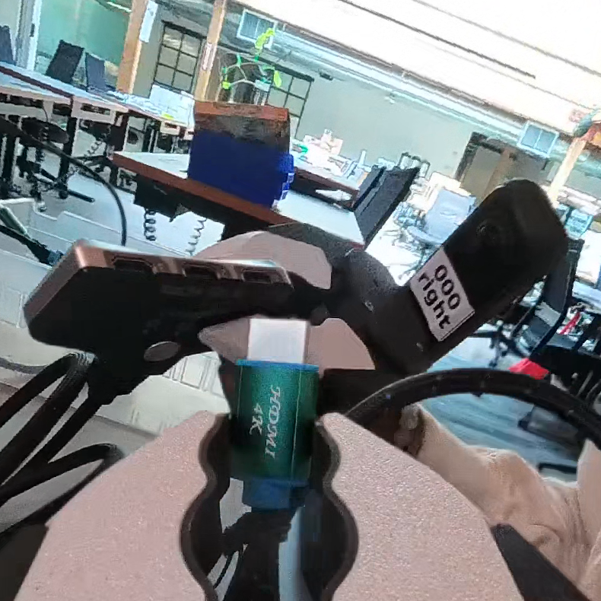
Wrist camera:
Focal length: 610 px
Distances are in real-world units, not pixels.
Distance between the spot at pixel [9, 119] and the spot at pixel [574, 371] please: Roughly 3.755 metres.
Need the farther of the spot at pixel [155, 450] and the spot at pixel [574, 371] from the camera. The spot at pixel [574, 371].
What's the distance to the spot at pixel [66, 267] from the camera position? Roughly 0.195 metres.
